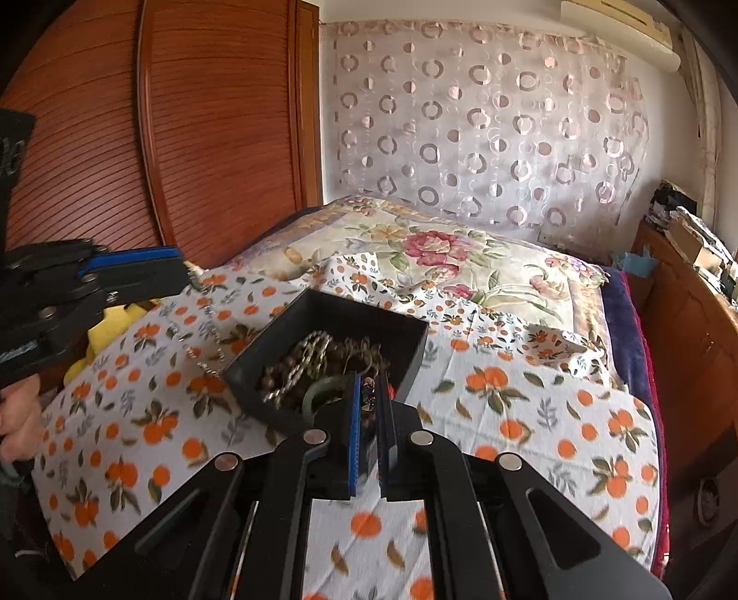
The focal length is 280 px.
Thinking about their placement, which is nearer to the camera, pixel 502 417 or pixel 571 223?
pixel 502 417

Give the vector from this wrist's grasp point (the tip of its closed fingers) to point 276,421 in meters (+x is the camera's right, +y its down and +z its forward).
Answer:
(-0.070, 0.047, 0.068)

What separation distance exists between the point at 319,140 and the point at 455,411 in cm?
234.3

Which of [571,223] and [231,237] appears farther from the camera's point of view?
[571,223]

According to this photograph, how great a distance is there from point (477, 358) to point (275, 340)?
0.204m

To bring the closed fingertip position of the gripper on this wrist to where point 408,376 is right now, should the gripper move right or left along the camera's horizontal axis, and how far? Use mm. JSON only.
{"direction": "right", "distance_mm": 30}

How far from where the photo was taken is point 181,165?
691 mm

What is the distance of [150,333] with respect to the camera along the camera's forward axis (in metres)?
0.311

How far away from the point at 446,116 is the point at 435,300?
4.974 ft

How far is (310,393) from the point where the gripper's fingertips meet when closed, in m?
0.108

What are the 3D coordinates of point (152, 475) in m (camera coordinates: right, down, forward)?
(-0.192, 0.146, 0.166)

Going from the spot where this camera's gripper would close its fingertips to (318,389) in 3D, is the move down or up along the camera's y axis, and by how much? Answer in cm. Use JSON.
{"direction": "down", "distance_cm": 2.8}

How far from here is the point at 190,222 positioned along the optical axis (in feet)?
2.657

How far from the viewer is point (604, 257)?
4.831ft

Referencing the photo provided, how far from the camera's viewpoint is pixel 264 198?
1099 mm

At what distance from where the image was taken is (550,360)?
0.571m

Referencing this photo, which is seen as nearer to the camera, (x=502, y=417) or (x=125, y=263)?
(x=125, y=263)

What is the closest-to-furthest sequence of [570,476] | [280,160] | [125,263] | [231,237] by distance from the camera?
[125,263] → [570,476] → [231,237] → [280,160]

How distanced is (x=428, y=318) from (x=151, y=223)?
3.013 ft

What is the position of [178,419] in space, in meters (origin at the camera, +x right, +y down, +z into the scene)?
(-0.184, 0.105, 0.217)

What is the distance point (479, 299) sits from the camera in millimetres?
820

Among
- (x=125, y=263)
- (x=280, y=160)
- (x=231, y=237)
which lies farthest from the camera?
(x=280, y=160)

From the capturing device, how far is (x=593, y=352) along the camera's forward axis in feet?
1.681

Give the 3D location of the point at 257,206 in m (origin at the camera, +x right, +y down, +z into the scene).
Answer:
(-0.465, -0.444, 1.084)

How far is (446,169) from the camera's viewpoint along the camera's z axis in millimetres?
1771

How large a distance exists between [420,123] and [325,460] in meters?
2.105

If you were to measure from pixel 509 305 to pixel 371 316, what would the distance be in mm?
682
